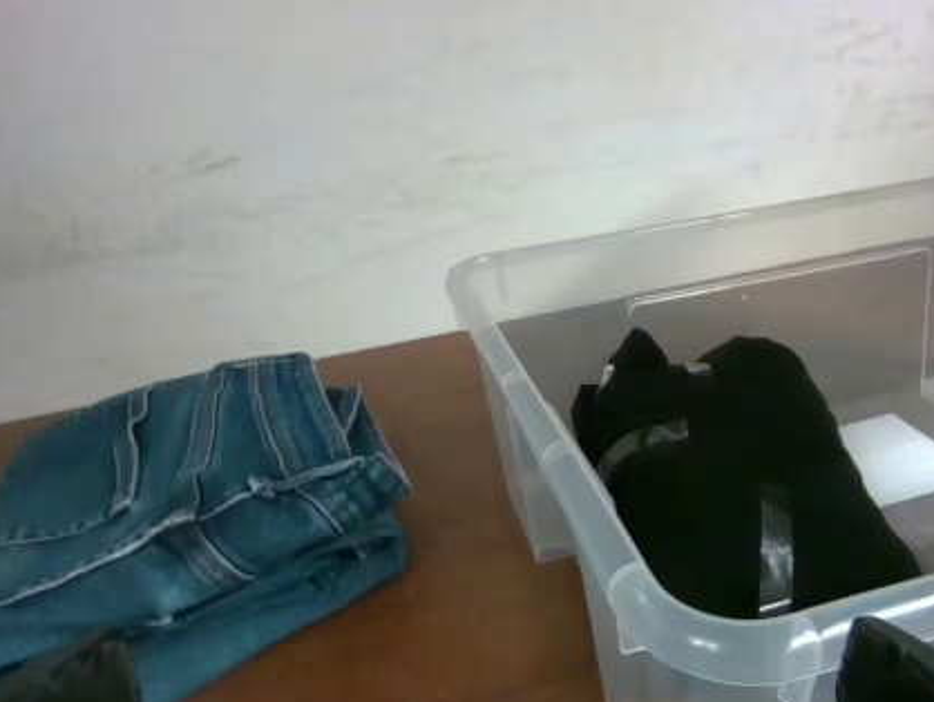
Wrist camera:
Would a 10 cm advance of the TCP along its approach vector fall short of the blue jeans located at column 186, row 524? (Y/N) Y
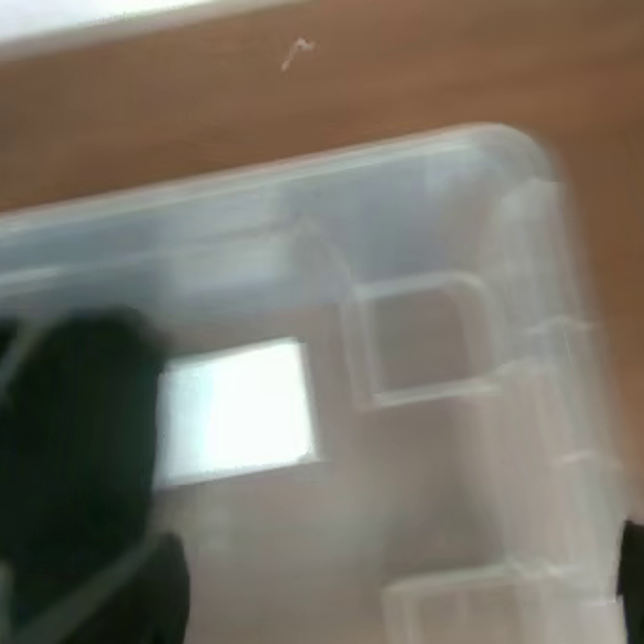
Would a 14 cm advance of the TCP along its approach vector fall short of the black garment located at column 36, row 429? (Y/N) Y
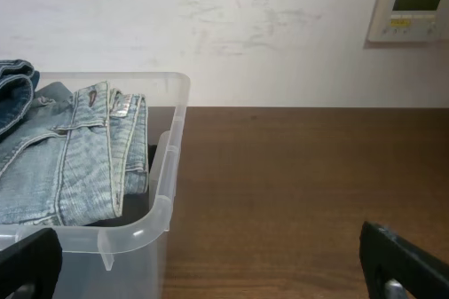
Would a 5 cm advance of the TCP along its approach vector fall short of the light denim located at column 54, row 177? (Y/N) Y
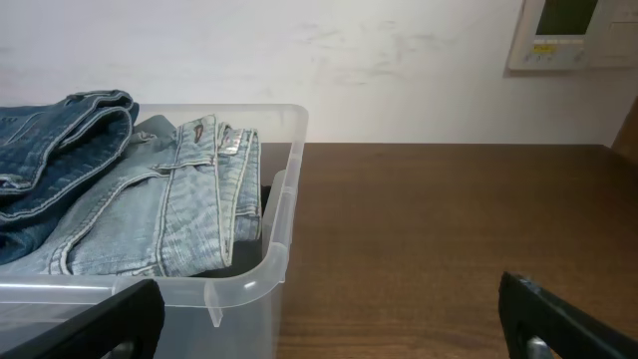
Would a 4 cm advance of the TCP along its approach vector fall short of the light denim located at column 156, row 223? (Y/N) Y
